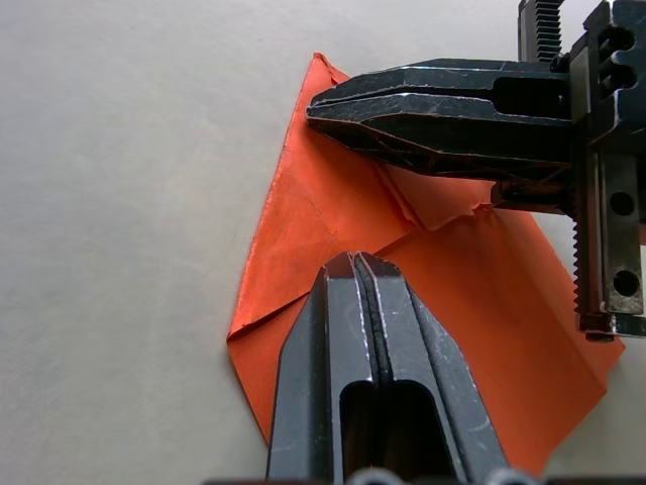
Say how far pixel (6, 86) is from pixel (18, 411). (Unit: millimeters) about 71 millimeters
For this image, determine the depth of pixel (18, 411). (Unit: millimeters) about 71 millimeters
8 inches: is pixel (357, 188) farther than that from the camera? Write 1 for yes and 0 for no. 0
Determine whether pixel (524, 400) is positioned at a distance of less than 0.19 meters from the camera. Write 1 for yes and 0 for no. 1
